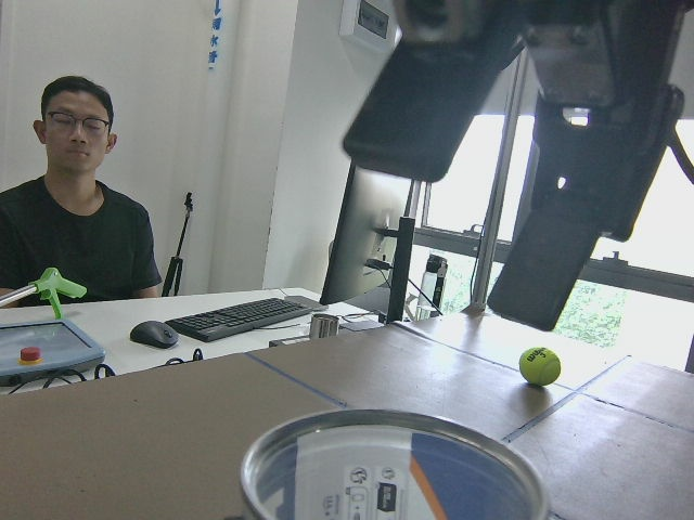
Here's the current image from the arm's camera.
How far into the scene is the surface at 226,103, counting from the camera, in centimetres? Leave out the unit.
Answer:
256.5
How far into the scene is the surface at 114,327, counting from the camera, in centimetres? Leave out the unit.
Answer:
113.4
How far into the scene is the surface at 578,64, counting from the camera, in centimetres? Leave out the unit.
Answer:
16.9
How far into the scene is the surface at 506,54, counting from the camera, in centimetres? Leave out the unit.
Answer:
15.8
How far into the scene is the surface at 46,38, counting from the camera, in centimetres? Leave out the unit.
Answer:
217.6
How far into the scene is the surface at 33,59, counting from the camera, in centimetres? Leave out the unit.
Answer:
215.3
